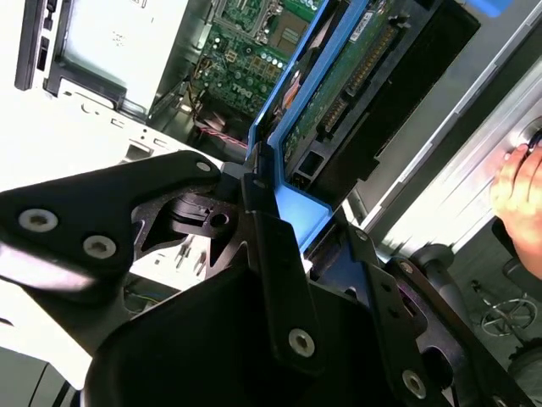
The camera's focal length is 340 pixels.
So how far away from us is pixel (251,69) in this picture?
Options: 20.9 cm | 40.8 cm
40.8 cm

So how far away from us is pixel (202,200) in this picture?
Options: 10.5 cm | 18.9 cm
10.5 cm

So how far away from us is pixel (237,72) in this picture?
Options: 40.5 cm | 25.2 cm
40.5 cm

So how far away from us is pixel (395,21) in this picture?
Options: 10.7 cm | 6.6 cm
10.7 cm

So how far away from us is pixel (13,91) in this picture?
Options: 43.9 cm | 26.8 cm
26.8 cm

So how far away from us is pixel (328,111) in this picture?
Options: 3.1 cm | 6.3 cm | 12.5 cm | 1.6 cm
12.5 cm

